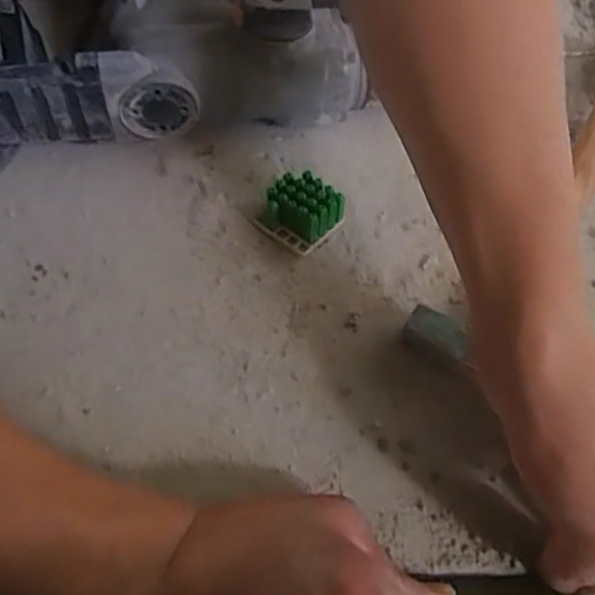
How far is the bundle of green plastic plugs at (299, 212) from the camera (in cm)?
40.9
